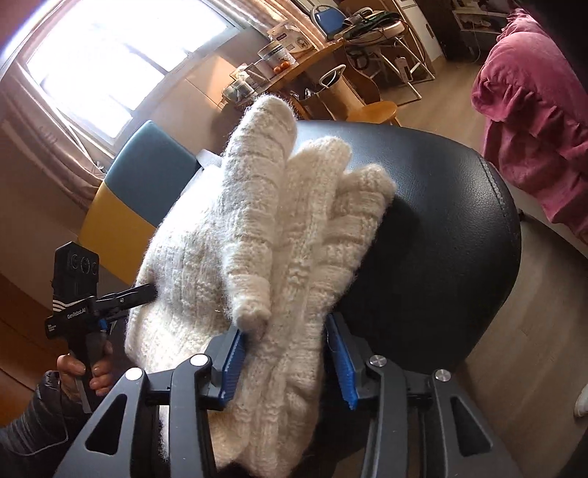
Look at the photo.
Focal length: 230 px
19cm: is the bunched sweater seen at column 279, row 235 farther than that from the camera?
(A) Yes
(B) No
B
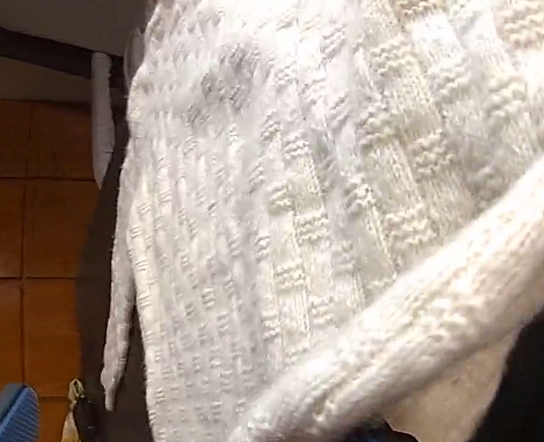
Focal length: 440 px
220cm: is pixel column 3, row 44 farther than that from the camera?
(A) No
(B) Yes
A
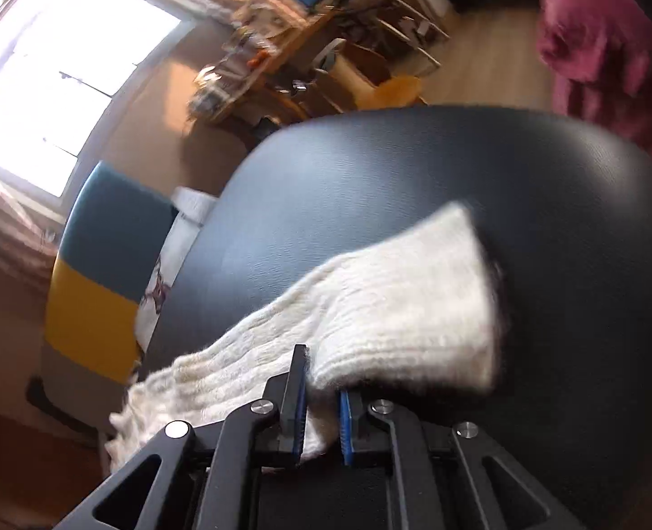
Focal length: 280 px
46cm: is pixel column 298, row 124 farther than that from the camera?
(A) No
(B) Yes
A
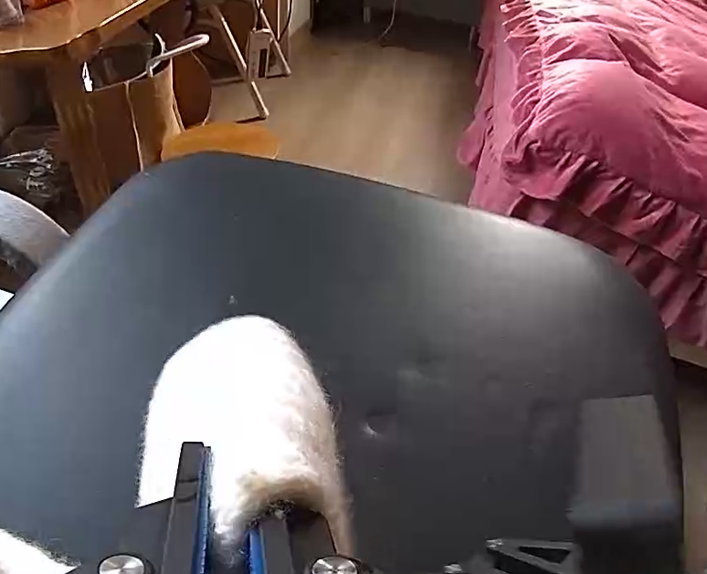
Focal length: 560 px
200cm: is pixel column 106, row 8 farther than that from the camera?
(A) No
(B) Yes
A
